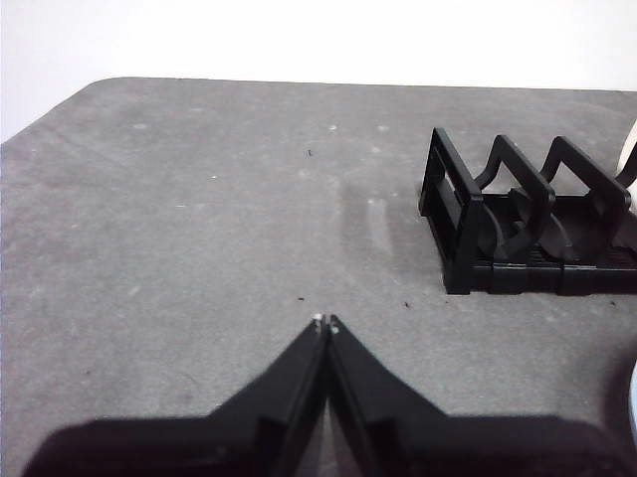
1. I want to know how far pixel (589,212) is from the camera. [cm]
The depth is 38.7cm.
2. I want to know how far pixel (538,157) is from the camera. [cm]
The depth is 52.1cm.
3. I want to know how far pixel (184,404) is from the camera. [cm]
The depth is 23.5cm.
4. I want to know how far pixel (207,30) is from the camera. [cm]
The depth is 69.1cm.
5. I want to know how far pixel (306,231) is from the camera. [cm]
The depth is 37.5cm.
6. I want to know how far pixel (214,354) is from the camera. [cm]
The depth is 26.3cm.
